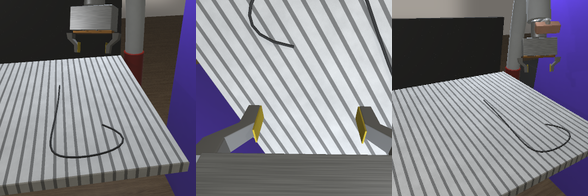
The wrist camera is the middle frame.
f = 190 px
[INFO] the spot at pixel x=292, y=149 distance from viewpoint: 370 mm.
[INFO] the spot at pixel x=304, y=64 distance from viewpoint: 316 mm.
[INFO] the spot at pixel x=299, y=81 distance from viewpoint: 327 mm.
